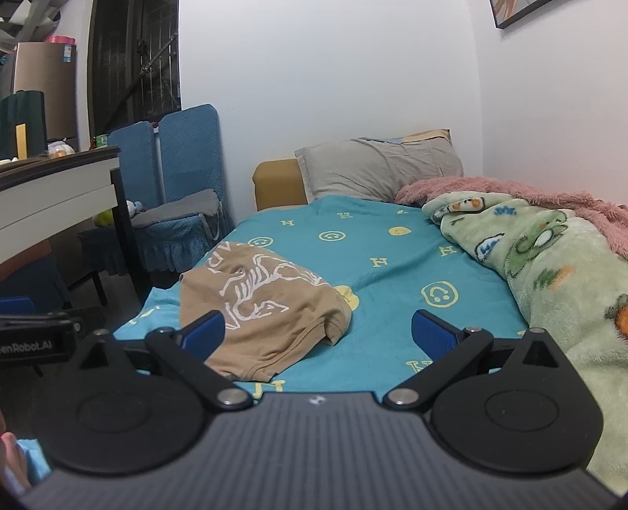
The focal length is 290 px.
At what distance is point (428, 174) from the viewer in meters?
1.081

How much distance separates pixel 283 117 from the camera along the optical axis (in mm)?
1276

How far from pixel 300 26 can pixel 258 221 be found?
971 mm

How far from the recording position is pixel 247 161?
4.503ft

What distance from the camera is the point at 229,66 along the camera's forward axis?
1.211 metres

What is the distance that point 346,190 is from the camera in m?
1.089

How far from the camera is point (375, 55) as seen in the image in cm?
112.2

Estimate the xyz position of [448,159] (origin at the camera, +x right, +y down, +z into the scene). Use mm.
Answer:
(535, -353, 1101)

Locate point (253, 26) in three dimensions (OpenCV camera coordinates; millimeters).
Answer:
(-325, -1073, 1120)

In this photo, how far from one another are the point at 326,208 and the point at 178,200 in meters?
0.810

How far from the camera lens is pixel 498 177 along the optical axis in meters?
1.089

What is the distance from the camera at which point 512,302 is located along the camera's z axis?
0.434 meters

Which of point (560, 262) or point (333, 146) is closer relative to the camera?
point (560, 262)

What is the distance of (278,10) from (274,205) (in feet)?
3.246

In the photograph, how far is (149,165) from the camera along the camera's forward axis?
4.473ft

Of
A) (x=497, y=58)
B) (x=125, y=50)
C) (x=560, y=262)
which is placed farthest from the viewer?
(x=125, y=50)

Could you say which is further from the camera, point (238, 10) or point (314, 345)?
point (238, 10)

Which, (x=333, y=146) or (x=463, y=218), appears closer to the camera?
(x=463, y=218)

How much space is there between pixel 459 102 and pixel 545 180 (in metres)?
0.615

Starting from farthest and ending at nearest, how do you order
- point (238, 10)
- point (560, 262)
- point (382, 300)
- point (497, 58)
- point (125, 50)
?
point (125, 50) → point (238, 10) → point (497, 58) → point (382, 300) → point (560, 262)

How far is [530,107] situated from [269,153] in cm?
115.4

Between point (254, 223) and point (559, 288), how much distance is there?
904 mm

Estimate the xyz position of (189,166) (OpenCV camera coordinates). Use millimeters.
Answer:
(-668, -396, 1358)
